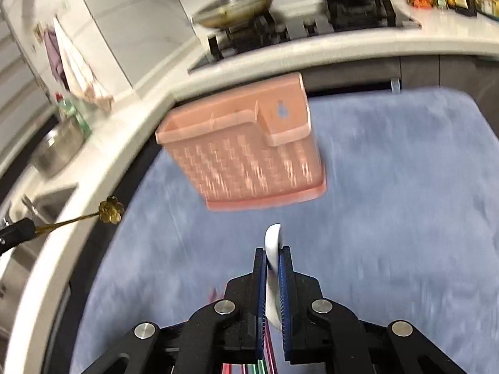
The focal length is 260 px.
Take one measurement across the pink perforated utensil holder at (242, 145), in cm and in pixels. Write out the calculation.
True span ≈ 16.4 cm
Edge pixels: (225, 92), (253, 208)
Span in the image = √((253 - 225)² + (208 - 92)²) = 119 px
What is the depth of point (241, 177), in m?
0.328
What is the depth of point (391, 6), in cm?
59.9
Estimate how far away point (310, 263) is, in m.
0.286
